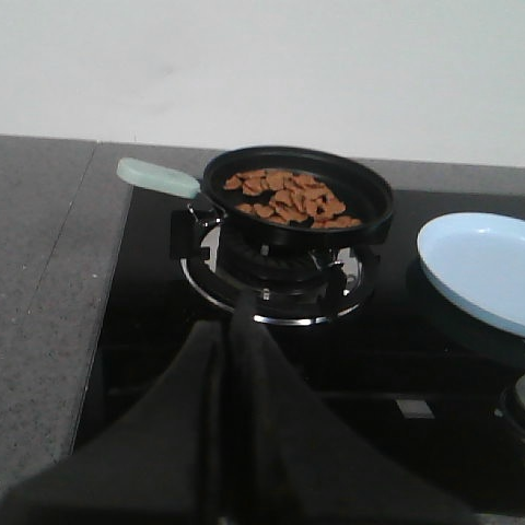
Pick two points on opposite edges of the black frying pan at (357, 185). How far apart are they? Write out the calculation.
Actual size ≈ 22.1 cm
Edge pixels: (119, 174), (392, 211)
Size in pixels = sqrt((392 - 119)^2 + (211 - 174)^2) = 275 px
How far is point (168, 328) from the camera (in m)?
0.42
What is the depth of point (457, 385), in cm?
40.1
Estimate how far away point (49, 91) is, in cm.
67.9
